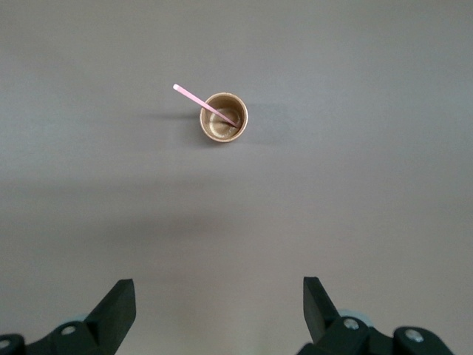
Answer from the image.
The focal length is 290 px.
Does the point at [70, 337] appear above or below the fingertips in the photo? In the photo, the point at [70, 337] is below the fingertips.
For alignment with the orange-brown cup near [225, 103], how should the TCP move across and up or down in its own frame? Move the gripper 0.3 inches to the left and 6.1 inches up.
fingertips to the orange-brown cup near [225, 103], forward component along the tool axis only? Estimated 15.0 inches.
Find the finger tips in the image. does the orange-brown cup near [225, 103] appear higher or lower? The orange-brown cup near [225, 103] is higher in the image.
